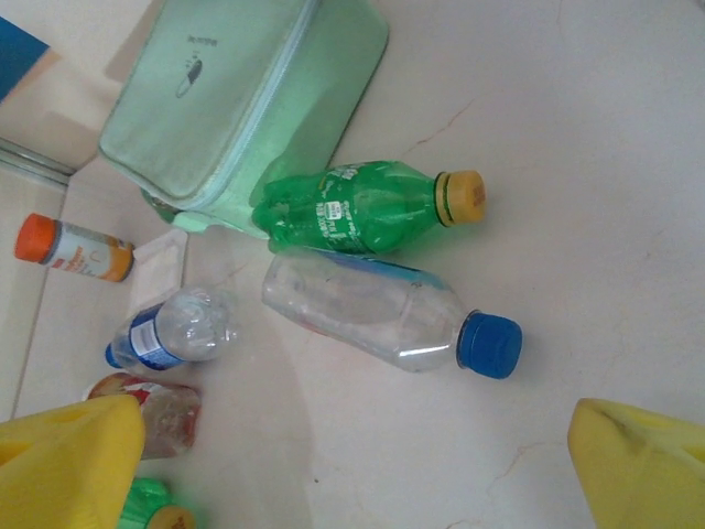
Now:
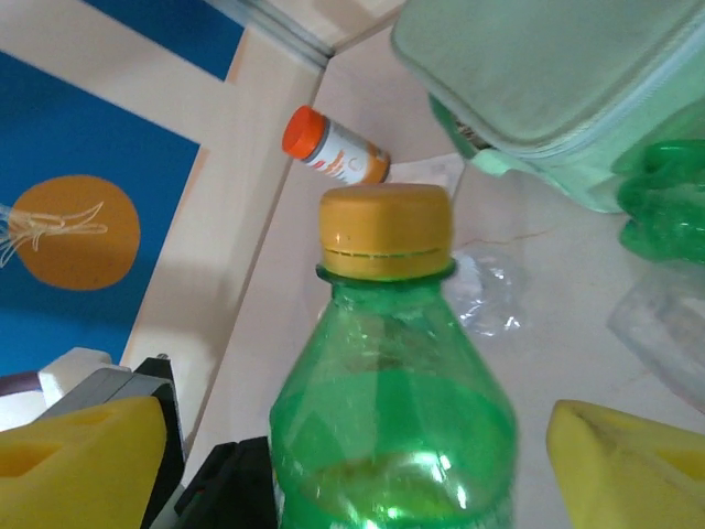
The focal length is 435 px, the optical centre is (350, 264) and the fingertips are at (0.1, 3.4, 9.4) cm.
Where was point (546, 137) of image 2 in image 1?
[194, 190]
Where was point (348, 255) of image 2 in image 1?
out of view
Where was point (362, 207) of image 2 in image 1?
out of view
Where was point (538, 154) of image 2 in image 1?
[194, 203]
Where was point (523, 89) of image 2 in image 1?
[181, 164]
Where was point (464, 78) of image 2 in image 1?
[149, 165]
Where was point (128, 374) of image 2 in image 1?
out of view
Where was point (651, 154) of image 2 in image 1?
[266, 191]
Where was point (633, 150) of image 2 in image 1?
[257, 190]
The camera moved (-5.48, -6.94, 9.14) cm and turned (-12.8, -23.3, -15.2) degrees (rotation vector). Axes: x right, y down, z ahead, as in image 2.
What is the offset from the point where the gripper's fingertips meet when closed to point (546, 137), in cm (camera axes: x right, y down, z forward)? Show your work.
Same point in image 1: (194, 190)
Lens distortion: small
With the camera's turn undone = (194, 190) rotated by (12.8, 23.3, 15.2) degrees = (410, 74)
Shift in x = 410 - 546 = -136 px
Pixels from centre = 410 - 350 = 60 px
Depth = (focal length * move right - pixels from centre * move ahead) / shift = (435 * (-5.48) - 60 * 9.14) / (-136) = (-2383.8 - 548.4) / (-136) = -2932.2 / (-136) = 21.6 cm
Right of the camera: about 9.8 cm
Down from the camera: about -6.4 cm
From the fingertips = (right, down, depth) - fingertips = (9.8, -6.4, 21.6) - (0.1, 3.4, 9.4) = (9.7, -9.8, 12.2) cm
If I closed now, would that point be between the fingertips? no
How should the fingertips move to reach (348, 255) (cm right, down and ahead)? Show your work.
Same point in image 1: out of view, so can't triangulate
Estimated depth: about 8.9 cm
Right of the camera = (x - centre x) * depth / focal length = (348 - 350) * 8.9 / 435 = 0.0 cm
Down from the camera = (y - centre y) * depth / focal length = (255 - 264) * 8.9 / 435 = -0.2 cm
From the fingertips = (right, down, depth) - fingertips = (0.0, -0.2, 8.9) - (0.1, 3.4, 9.4) = (-0.1, -3.6, -0.5) cm
If I closed now, would that point be between the fingertips? no
